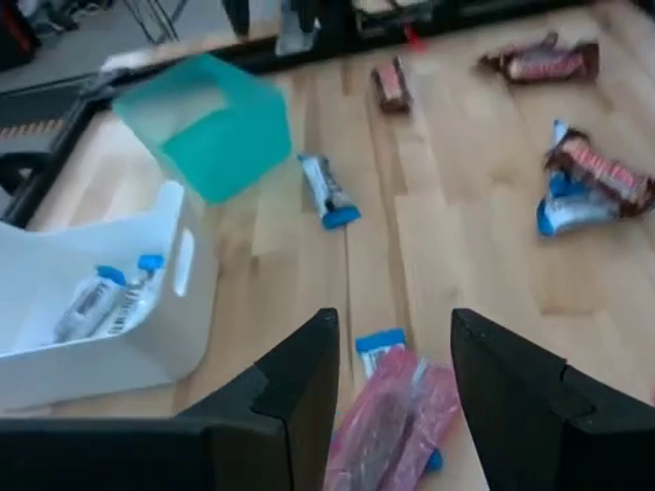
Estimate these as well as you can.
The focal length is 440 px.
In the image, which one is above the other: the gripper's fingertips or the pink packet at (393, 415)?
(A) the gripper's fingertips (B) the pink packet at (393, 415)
A
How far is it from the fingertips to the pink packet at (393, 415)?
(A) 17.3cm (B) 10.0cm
A
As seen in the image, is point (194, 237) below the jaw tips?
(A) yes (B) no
B
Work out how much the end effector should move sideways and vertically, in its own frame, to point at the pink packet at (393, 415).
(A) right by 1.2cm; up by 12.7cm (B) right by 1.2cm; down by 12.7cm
B
